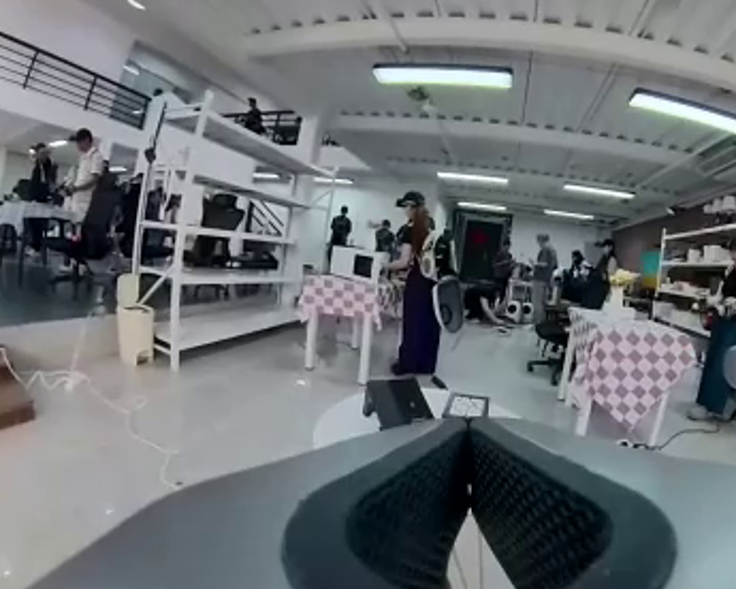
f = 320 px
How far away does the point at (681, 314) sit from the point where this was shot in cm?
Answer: 299
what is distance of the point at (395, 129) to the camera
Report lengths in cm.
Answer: 410
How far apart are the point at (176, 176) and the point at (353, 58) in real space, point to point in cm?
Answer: 199
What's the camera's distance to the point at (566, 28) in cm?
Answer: 153
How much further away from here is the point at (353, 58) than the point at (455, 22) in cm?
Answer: 96
